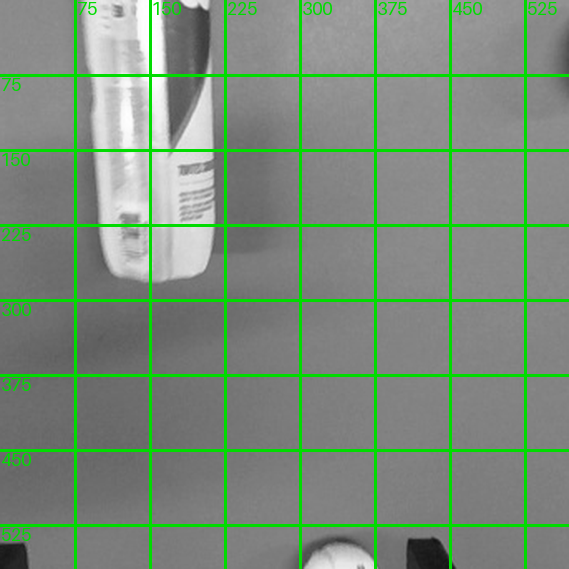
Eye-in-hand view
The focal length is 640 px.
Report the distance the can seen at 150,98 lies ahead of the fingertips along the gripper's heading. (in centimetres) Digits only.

19.1

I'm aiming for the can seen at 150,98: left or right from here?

left

